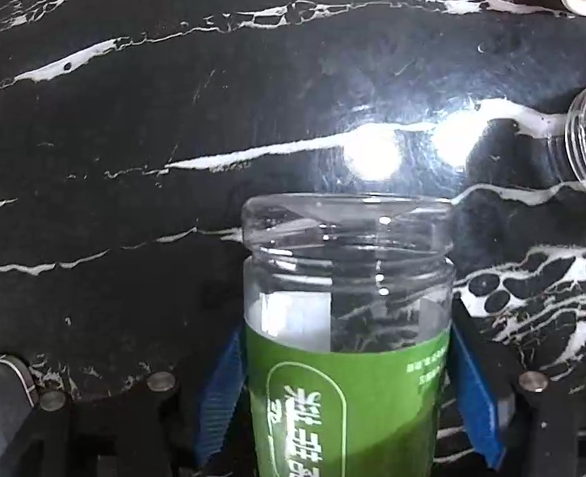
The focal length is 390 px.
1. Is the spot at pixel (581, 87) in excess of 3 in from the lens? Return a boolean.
true
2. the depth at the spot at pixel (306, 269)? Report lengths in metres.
0.085 m
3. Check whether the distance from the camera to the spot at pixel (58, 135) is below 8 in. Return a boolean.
true
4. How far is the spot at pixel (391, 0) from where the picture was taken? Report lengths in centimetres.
13.6 cm
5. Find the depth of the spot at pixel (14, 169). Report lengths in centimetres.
14.6 cm
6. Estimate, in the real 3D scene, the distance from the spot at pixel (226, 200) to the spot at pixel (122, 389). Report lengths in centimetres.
9.7 cm
